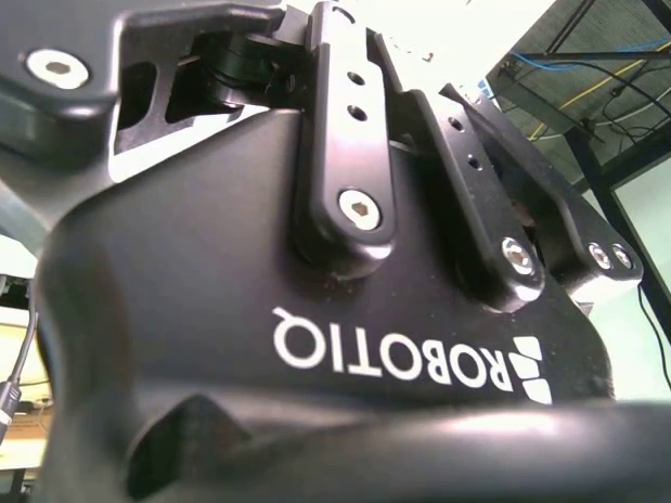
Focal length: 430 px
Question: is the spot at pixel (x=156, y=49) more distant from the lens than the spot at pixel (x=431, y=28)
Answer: no

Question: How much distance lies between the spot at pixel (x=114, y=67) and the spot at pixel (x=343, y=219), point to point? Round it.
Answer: 5 centimeters

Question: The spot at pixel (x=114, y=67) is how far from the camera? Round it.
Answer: 8 centimeters

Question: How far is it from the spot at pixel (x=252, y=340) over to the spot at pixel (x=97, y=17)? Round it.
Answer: 7 centimeters

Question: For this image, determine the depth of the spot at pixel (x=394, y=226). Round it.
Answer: 8 centimeters

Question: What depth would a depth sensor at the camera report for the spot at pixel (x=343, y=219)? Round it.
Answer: 7 centimeters

